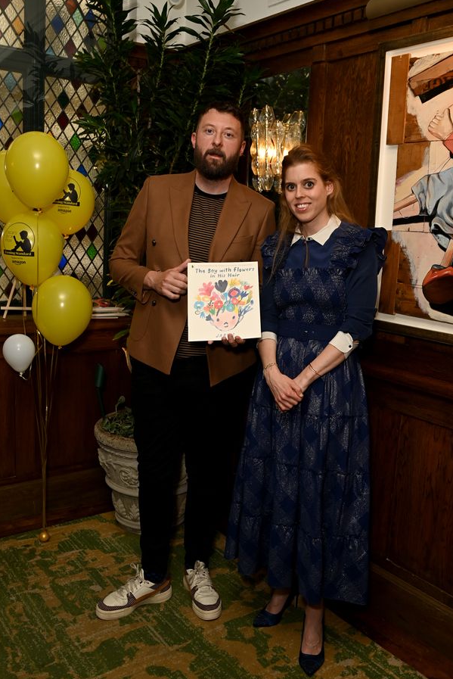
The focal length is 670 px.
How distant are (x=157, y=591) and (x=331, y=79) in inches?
83.1

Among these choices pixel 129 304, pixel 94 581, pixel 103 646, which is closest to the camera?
pixel 103 646

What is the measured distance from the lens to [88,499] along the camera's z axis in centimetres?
338

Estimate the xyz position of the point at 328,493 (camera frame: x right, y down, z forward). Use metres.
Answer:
(0.34, 0.51, 2.21)

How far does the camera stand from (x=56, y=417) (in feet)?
10.7

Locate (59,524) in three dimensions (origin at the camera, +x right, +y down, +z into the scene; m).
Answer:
(-0.80, 0.88, 3.19)

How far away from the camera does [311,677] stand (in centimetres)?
216

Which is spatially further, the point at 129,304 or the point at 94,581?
the point at 129,304

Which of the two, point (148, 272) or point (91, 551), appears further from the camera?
point (91, 551)

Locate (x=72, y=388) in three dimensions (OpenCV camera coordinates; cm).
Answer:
(-76, 24, 328)

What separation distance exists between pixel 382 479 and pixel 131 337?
108 centimetres

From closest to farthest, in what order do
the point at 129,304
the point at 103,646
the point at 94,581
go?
1. the point at 103,646
2. the point at 94,581
3. the point at 129,304

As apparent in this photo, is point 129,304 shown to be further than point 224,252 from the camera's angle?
Yes

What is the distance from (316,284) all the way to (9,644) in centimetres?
161

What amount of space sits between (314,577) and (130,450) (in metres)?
1.12

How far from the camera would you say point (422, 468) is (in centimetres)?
236

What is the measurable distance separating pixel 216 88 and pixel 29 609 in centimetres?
230

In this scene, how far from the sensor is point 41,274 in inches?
110

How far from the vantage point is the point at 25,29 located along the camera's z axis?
10.5ft

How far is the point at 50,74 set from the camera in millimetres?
3275

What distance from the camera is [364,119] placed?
249 cm

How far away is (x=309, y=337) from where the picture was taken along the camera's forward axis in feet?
7.25

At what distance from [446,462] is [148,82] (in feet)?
6.95
